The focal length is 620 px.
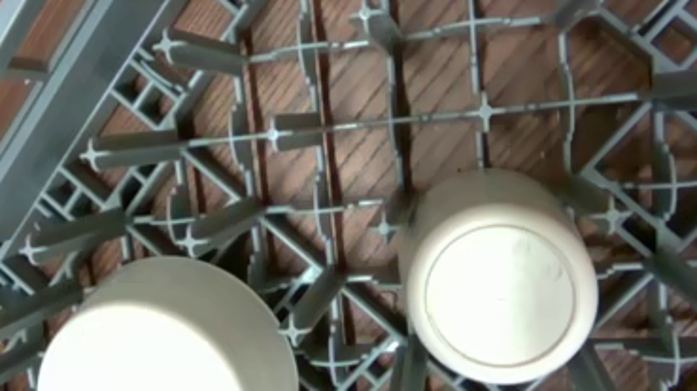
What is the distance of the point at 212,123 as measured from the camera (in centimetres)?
30.9

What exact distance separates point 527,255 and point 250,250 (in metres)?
0.166

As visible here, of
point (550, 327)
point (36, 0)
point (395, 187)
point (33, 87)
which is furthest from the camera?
point (395, 187)

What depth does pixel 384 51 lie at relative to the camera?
0.282m

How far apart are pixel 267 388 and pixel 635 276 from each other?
0.170 m

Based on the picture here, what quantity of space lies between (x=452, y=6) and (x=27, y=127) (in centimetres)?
20.1

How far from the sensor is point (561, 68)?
28.1 centimetres

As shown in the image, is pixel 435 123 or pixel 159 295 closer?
pixel 159 295

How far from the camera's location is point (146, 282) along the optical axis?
251 mm

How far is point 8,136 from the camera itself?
0.268m

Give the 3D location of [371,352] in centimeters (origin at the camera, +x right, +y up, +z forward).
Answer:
(1.1, -7.8, 30.2)

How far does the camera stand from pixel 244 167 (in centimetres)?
30.2

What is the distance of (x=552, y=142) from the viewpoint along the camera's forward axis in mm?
289

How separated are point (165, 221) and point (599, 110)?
21.5 centimetres

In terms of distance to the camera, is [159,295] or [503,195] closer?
[503,195]

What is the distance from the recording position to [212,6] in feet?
0.978

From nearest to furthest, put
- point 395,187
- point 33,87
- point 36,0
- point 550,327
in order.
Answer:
point 550,327 → point 36,0 → point 33,87 → point 395,187

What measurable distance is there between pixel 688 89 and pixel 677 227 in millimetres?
75

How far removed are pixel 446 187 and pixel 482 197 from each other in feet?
0.154

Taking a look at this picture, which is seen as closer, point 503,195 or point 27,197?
point 503,195

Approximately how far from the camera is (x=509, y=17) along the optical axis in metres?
0.282

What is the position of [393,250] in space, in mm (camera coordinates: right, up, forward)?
(21, -27, 304)

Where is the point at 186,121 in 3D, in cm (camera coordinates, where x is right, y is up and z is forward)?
(-8.4, 3.8, 31.0)
